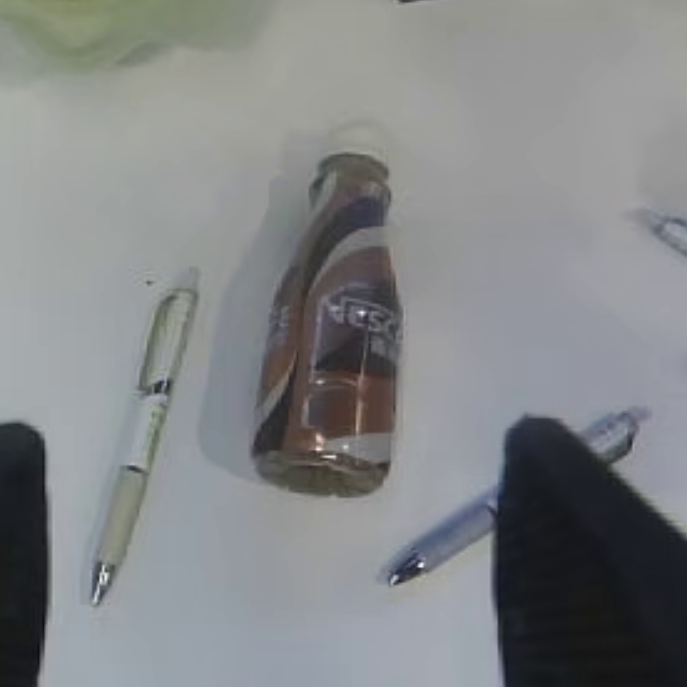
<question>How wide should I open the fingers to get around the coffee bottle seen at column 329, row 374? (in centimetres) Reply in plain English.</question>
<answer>The breadth of the coffee bottle seen at column 329, row 374 is about 5.6 centimetres.</answer>
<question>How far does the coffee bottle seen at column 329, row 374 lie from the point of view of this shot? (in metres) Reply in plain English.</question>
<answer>Seen from the camera, the coffee bottle seen at column 329, row 374 lies at a depth of 0.488 metres.</answer>
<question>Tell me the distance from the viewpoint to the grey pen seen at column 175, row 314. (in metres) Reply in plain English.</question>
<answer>The distance from the camera to the grey pen seen at column 175, row 314 is 0.539 metres.</answer>
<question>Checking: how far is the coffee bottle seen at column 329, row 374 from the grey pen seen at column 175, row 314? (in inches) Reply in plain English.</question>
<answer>As the crow flies, the coffee bottle seen at column 329, row 374 to the grey pen seen at column 175, row 314 is 3.3 inches.</answer>
